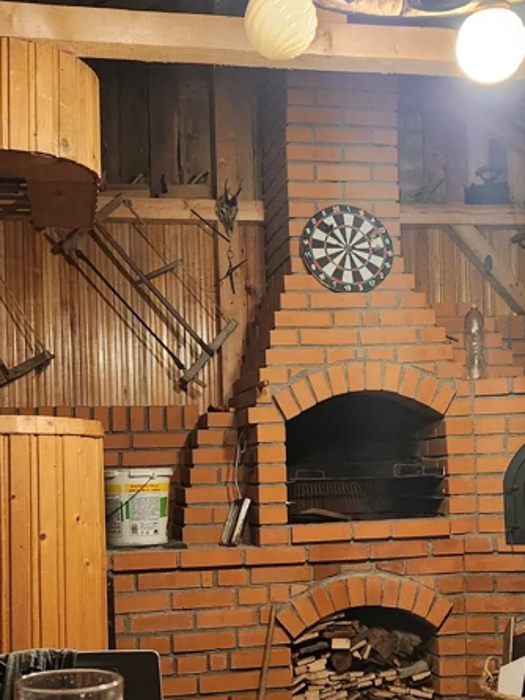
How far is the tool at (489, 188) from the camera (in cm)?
542.7
